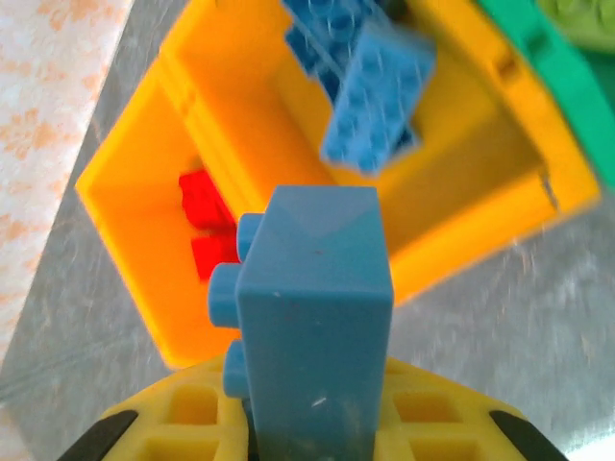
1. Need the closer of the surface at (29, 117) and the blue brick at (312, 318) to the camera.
the blue brick at (312, 318)
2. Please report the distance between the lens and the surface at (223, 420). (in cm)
6.1 centimeters
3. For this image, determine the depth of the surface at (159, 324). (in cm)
24.0 centimeters
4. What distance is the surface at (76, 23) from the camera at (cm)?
32.1 centimeters
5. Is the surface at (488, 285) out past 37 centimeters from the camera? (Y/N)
N
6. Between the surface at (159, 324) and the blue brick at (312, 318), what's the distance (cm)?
22.1 centimeters
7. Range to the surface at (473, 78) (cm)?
19.0 centimeters
